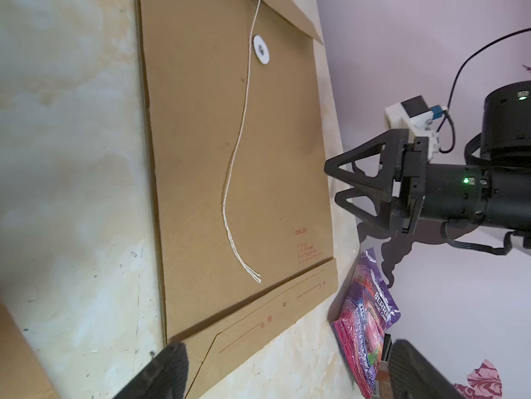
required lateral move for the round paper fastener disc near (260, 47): Left
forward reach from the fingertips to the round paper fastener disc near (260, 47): 0.217 m
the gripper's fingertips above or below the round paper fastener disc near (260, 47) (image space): Below
